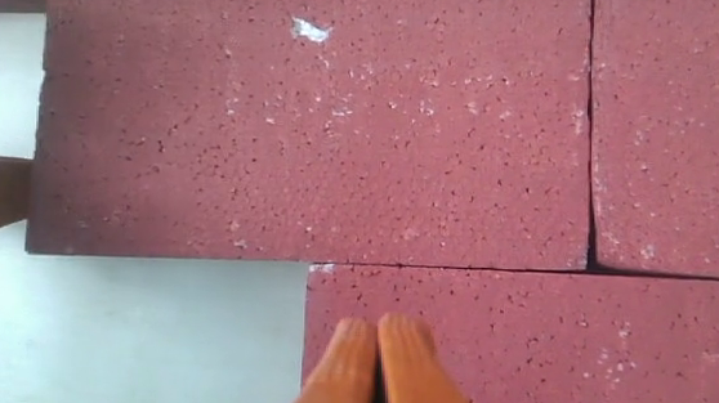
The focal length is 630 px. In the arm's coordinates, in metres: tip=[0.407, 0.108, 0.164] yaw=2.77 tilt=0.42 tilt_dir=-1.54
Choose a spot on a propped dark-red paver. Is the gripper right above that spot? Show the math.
Propped dark-red paver: pixel (644, 390)
Going straight down, the gripper lands at: (433, 286)
Error right in the image ≈ 0.080 m
Error up in the image ≈ -0.037 m
Image right, in the arm's axes = (cos(yaw), sin(yaw)) = (cos(2.77), sin(2.77)) = (-0.932, 0.363)
Image up, in the arm's axes = (-sin(yaw), cos(yaw)) = (-0.363, -0.932)
Move = error right * image right + error up * image up = 0.080 * (-0.932, 0.363) + (-0.037) * (-0.363, -0.932) = (-0.061, 0.064) m
New position = tip + move = (0.407, 0.108) + (-0.061, 0.064) = (0.346, 0.172) m
Distance to move = sqrt((-0.061)^2 + 0.064^2) = 0.088 m
Lined up (within 0.02 m)? 0.088 >= 0.02, so no
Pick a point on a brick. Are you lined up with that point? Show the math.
Brick: pixel (380, 125)
Going straight down, the gripper lands at: (433, 286)
Error right in the image ≈ -0.024 m
Error up in the image ≈ 0.066 m
Image right, in the arm's axes = (cos(yaw), sin(yaw)) = (cos(2.77), sin(2.77)) = (-0.932, 0.363)
Image up, in the arm's axes = (-sin(yaw), cos(yaw)) = (-0.363, -0.932)
Move = error right * image right + error up * image up = -0.024 * (-0.932, 0.363) + 0.066 * (-0.363, -0.932) = (-0.002, -0.070) m
New position = tip + move = (0.407, 0.108) + (-0.002, -0.070) = (0.405, 0.038) m
Distance to move = sqrt((-0.002)^2 + (-0.070)^2) = 0.070 m
Lined up (within 0.02 m)? 0.070 >= 0.02, so no
